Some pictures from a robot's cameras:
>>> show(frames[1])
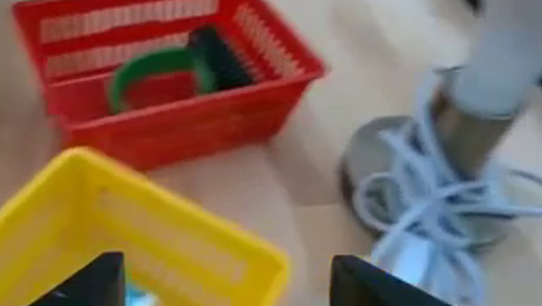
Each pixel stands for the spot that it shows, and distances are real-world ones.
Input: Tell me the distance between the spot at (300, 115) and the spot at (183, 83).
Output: About 79 mm.
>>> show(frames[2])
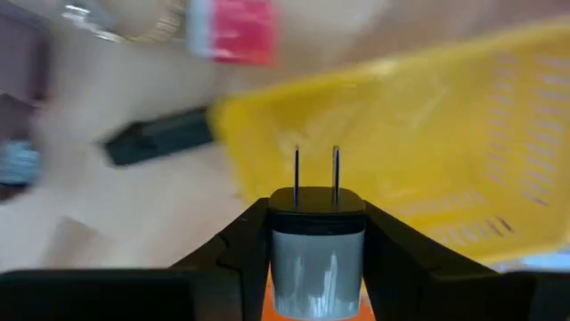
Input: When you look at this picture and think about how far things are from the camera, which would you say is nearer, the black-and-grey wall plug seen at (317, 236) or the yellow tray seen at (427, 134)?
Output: The black-and-grey wall plug.
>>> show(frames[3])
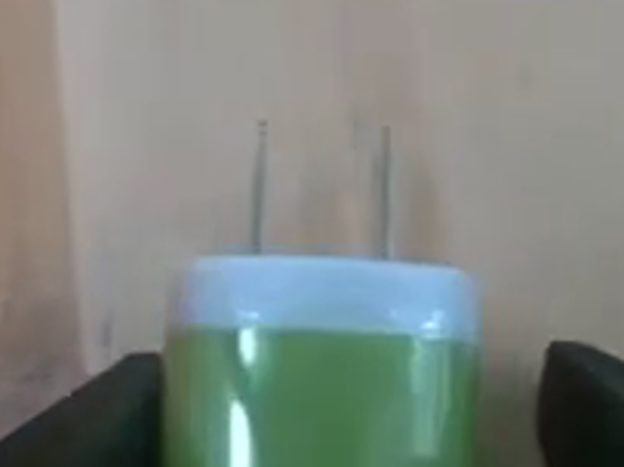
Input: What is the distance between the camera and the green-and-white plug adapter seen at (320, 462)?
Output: About 84 mm.
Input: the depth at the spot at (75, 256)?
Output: About 120 mm.
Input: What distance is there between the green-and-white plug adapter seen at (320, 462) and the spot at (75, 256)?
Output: About 49 mm.
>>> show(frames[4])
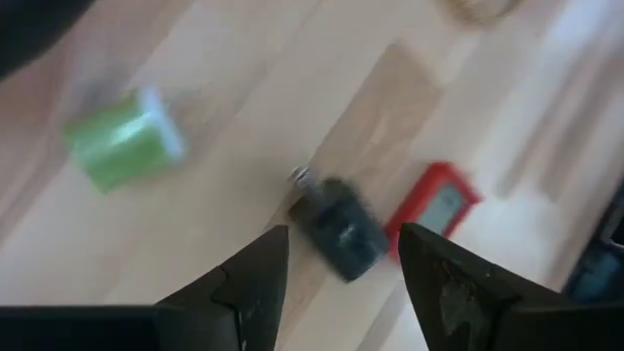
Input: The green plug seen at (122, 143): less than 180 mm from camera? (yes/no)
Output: Yes.
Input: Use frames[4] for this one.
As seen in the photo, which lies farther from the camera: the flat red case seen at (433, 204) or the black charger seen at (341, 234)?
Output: The flat red case.
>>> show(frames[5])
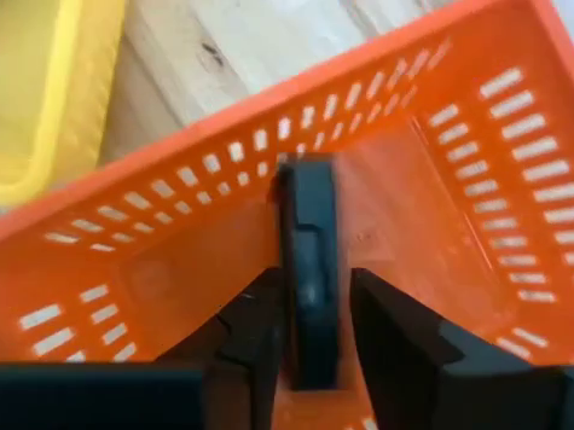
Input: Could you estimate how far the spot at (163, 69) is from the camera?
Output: About 143 mm.
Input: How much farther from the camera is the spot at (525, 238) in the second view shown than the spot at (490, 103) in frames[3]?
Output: 32 mm.
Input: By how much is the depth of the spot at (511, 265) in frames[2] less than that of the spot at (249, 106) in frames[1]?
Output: 116 mm.
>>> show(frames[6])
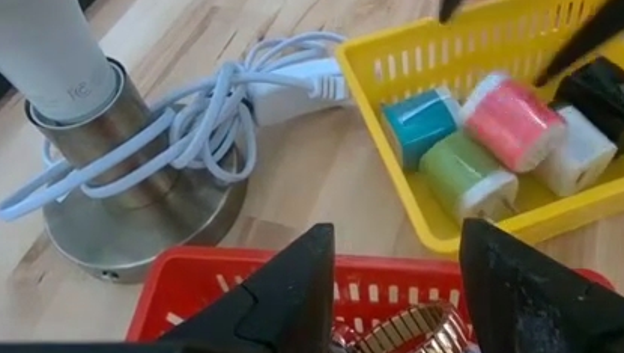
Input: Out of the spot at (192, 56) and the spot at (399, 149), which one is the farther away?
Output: The spot at (192, 56).
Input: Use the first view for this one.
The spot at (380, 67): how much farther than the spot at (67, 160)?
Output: About 198 mm.
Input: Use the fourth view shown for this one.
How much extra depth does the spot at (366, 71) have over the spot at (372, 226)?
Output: About 27 mm.
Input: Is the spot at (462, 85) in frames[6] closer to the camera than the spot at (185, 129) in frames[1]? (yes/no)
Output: Yes.
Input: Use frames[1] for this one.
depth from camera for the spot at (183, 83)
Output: About 371 mm.
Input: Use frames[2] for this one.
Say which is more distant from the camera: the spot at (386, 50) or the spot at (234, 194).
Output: The spot at (234, 194).
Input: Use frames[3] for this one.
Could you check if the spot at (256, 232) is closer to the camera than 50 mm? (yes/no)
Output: No.
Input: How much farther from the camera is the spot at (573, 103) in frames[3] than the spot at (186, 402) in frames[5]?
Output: 85 mm.
